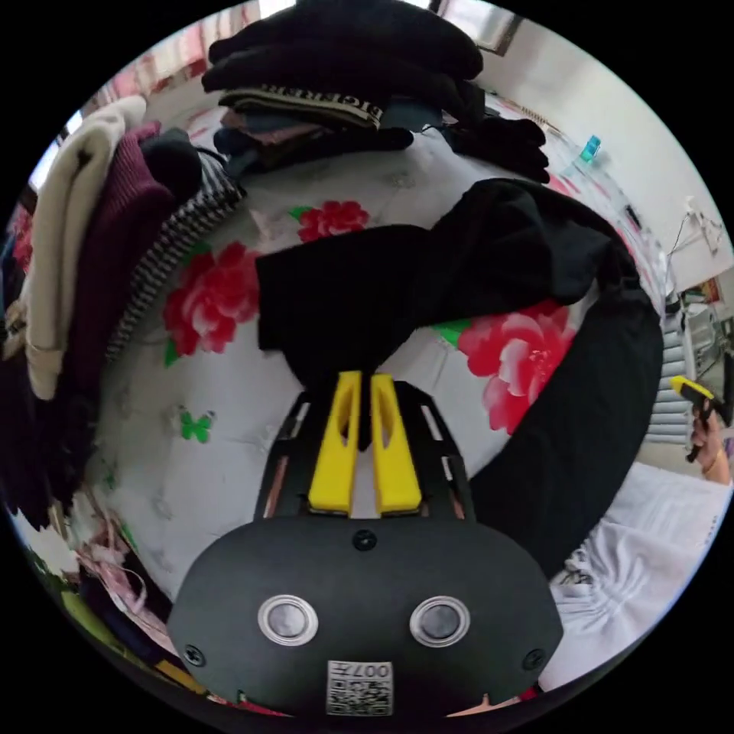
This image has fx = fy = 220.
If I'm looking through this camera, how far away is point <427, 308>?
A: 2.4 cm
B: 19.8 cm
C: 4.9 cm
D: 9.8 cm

B

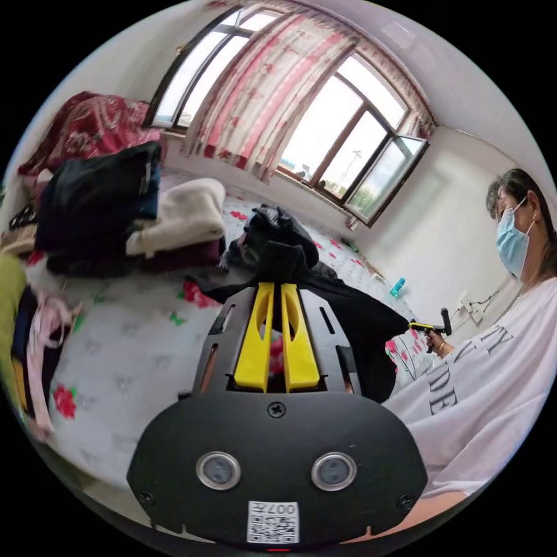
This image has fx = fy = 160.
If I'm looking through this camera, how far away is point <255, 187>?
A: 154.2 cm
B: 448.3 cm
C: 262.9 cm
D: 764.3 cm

A

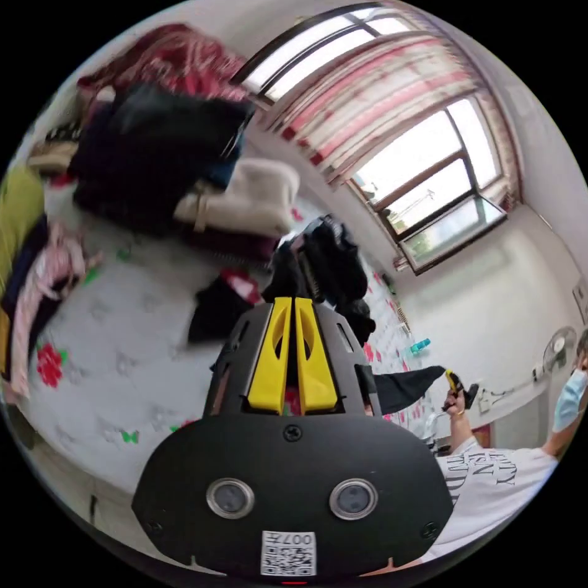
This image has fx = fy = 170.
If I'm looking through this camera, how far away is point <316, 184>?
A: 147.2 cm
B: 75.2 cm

A

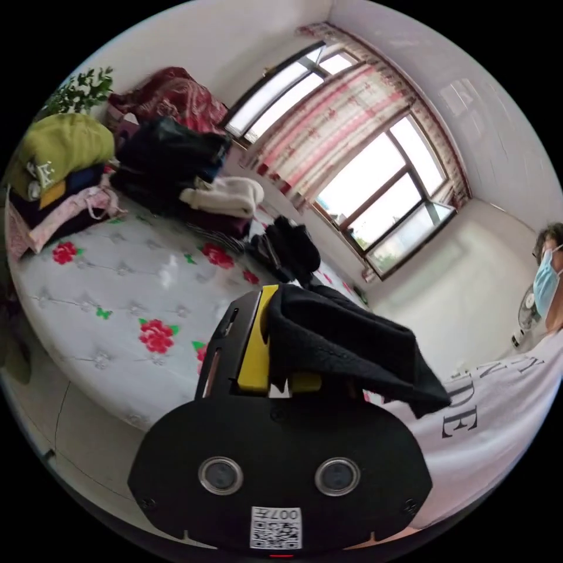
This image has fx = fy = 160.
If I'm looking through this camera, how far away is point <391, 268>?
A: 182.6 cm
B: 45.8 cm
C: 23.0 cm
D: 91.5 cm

A

